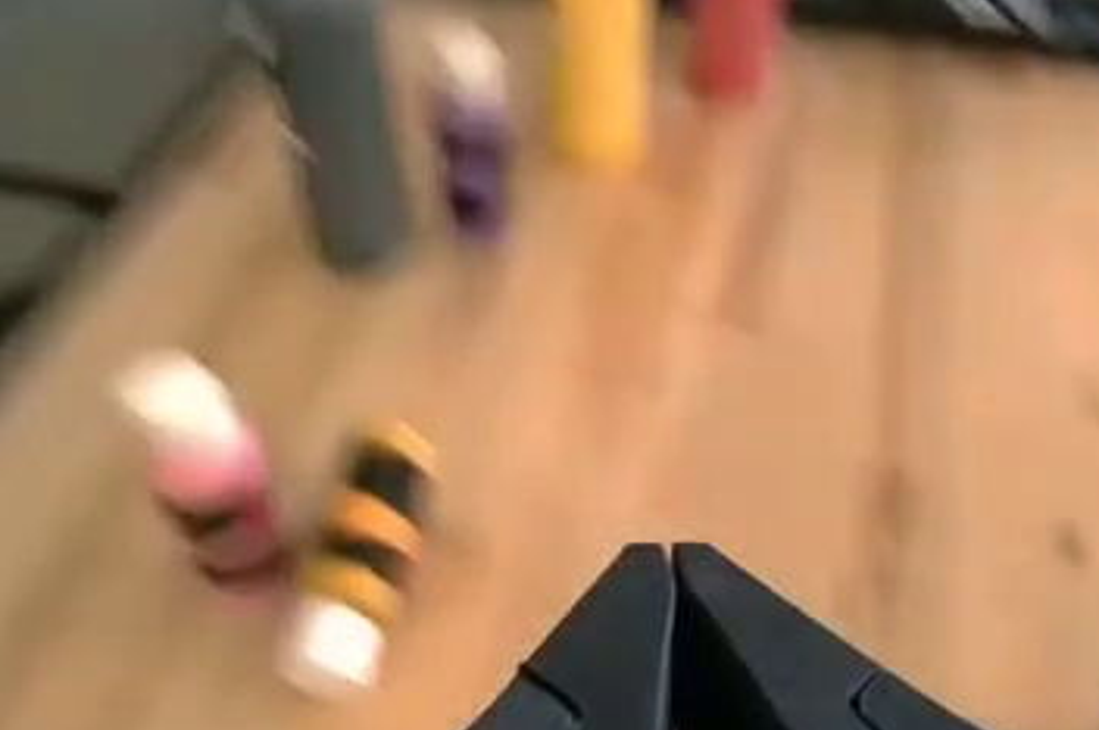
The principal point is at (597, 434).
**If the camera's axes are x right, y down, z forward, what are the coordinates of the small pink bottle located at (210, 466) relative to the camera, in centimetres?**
(-11.7, 1.3, 31.2)

